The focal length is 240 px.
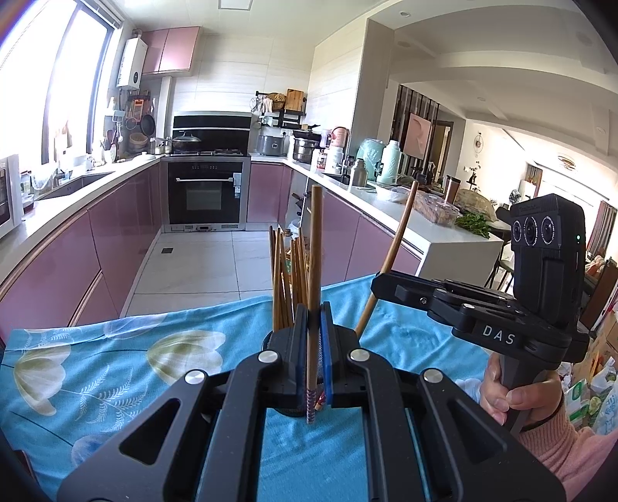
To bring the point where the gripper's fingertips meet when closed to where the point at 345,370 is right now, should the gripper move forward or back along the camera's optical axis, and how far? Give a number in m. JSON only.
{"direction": "back", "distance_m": 0.058}

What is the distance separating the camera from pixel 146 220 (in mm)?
1593

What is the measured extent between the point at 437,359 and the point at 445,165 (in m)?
4.414

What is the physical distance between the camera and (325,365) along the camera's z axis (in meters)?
0.077

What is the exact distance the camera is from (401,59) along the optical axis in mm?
2113

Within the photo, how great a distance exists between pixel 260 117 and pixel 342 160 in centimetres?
130.7

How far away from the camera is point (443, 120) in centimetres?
340.7

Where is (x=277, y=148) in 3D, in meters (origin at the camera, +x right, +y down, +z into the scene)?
(-0.349, -1.033, 2.273)

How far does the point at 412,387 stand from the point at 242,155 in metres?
2.352

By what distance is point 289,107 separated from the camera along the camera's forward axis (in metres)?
2.369

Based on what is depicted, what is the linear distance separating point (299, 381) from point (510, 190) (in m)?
4.959

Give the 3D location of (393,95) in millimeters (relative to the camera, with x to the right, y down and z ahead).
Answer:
(1168, -2172, 2725)

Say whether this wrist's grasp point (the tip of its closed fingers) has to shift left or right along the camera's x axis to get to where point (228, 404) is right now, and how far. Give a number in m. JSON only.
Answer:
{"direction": "left", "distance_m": 0.023}

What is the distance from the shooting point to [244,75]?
2046 millimetres

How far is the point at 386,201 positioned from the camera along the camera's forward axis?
103.3 centimetres

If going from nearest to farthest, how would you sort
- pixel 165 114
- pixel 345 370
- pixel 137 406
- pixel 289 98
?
pixel 345 370
pixel 137 406
pixel 165 114
pixel 289 98

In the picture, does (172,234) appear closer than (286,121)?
Yes

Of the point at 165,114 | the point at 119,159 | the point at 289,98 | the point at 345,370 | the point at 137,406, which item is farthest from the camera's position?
the point at 289,98

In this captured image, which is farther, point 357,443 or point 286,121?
point 286,121

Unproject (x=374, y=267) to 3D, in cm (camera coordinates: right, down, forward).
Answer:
(25.7, 7.4, 94.7)

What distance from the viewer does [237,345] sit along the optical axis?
328mm

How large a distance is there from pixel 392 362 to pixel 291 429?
0.195 metres

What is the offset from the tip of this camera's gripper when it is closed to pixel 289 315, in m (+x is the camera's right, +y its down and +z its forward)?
(-0.023, 0.040, 0.127)

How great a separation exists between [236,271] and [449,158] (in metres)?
4.229

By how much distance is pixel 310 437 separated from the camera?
0.215 meters

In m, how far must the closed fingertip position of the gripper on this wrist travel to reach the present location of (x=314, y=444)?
0.207
